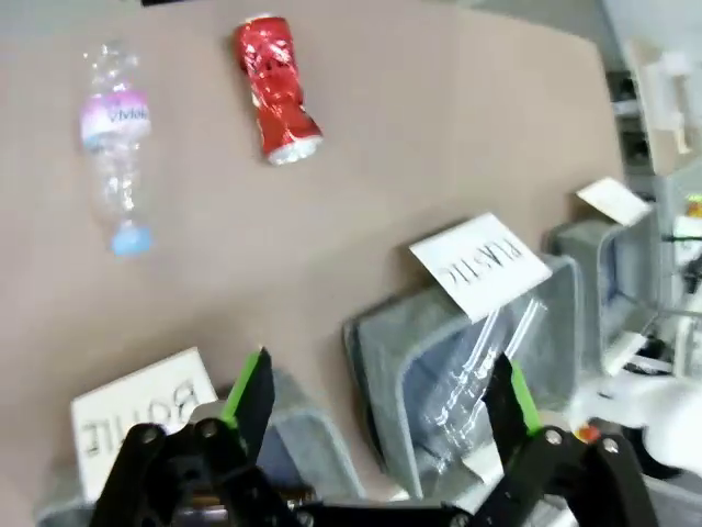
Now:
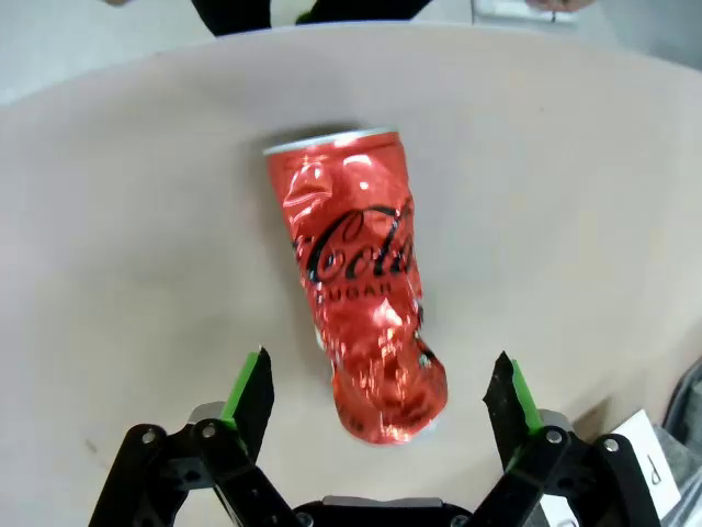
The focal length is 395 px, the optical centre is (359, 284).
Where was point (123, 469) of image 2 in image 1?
on the gripper
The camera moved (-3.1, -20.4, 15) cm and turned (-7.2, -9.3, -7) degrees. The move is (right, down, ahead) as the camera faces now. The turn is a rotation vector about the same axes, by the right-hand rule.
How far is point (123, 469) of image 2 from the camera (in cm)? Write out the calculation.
Same point in image 1: it moves with the camera, so can't triangulate
Depth ≈ 7.8 cm
